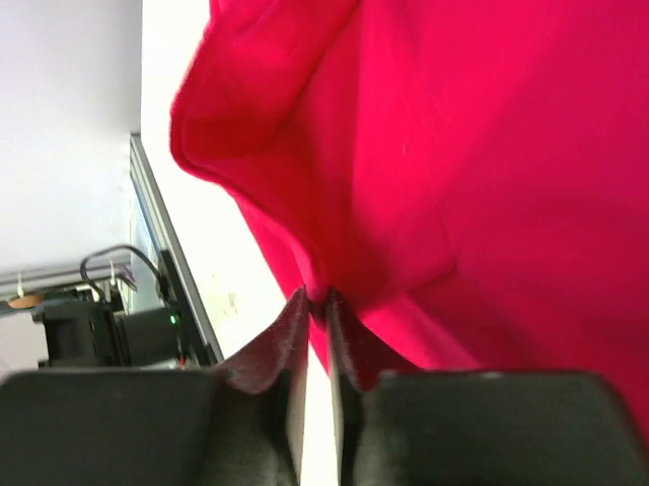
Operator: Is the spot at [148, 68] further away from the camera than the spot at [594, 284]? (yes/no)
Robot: Yes.
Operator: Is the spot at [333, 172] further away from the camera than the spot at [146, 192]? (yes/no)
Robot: No.
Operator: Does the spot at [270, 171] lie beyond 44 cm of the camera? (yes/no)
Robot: No.
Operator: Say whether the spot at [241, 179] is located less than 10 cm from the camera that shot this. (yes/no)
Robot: No.
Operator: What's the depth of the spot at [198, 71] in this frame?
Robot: The spot at [198, 71] sits about 16.0 cm away.
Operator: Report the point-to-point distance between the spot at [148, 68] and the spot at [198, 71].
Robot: Somewhere around 34.2 cm.
